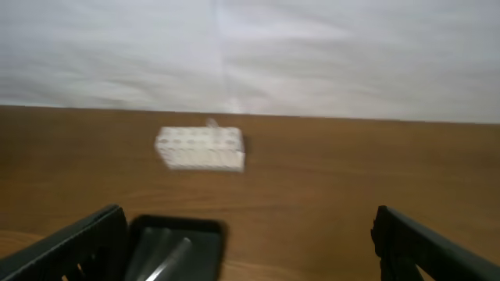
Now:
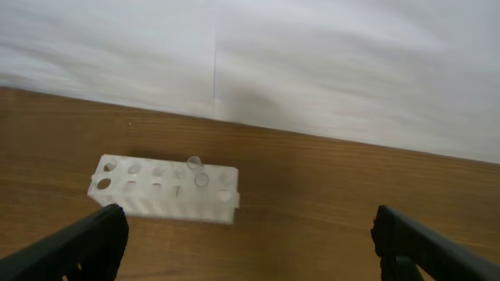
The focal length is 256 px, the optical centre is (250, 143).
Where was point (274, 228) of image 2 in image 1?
[271, 173]
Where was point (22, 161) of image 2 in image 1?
[120, 145]
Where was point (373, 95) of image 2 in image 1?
[331, 76]
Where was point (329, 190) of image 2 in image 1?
[314, 149]
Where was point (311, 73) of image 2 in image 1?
[284, 68]
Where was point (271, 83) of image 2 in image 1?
[262, 79]
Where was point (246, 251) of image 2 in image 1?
[251, 186]
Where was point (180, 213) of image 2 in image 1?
[208, 163]
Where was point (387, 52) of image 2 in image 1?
[326, 44]
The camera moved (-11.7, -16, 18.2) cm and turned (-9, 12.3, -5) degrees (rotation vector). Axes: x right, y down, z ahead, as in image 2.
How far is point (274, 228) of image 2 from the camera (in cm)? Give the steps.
Match in image 1: (271, 173)
Lens distortion: small
Corrected for the turn = (271, 173) rotated by (9, -12.3, 5) degrees = (215, 132)
Disparity in y = 132 - 228 = -96 px
Pixels from centre = 132 - 143 = -11 px
Depth = (focal length · move down - pixels from centre · move ahead) / disparity = (256 · (-16) - (-11) · 18.2) / (-96) = (-4096 - (-200.2)) / (-96) = -3895.8 / (-96) = 40.6 cm
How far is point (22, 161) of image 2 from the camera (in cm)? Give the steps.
Match in image 1: (120, 145)
Lens distortion: small
Corrected for the turn = (120, 145) rotated by (9, -12.3, 5) degrees = (40, 86)
Disparity in y = 86 - 161 = -75 px
Pixels from centre = 86 - 143 = -57 px
Depth = (focal length · move down - pixels from centre · move ahead) / disparity = (256 · (-16) - (-57) · 18.2) / (-75) = (-4096 - (-1037.4)) / (-75) = -3058.6 / (-75) = 40.8 cm
